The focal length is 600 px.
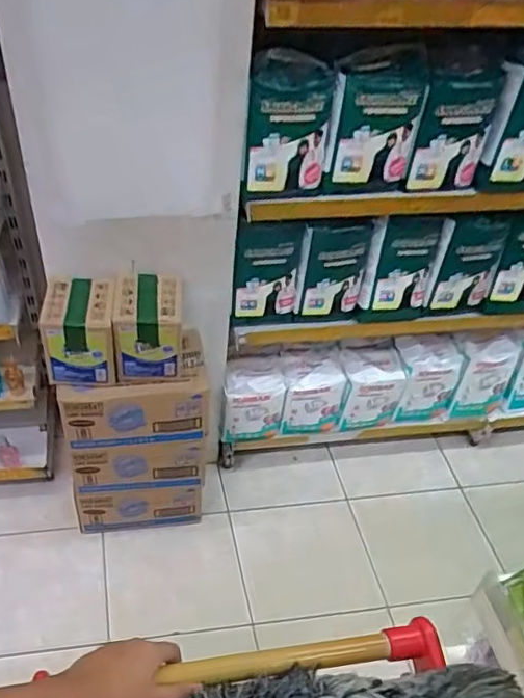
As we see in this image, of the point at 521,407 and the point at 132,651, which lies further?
the point at 521,407

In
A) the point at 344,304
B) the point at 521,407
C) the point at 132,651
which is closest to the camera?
the point at 132,651

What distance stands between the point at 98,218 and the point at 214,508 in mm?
963

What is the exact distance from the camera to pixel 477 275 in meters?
1.853

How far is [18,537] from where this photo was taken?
1770mm

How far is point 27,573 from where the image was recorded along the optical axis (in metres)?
1.666

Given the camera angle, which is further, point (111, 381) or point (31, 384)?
point (31, 384)

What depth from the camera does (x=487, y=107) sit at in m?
1.569

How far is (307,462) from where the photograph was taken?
83.38 inches

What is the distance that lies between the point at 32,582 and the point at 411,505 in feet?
4.201

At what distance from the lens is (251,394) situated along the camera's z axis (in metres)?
1.869

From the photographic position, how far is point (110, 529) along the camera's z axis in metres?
1.806

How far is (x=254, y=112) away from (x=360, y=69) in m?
0.317

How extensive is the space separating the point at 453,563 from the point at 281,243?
3.622ft

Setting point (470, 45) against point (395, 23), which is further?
point (470, 45)

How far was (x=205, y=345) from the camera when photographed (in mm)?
1777

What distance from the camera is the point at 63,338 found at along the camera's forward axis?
1.427 m

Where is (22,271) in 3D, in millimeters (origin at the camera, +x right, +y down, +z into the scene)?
(-748, -213, 1921)

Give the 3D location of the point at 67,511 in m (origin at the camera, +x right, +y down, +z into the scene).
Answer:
(-0.654, 0.547, 1.881)

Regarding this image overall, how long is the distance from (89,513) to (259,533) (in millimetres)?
545

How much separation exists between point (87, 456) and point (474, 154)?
1212mm

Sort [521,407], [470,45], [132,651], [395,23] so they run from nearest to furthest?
[132,651] < [395,23] < [470,45] < [521,407]

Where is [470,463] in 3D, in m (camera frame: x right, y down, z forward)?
(0.765, 0.448, 2.238)
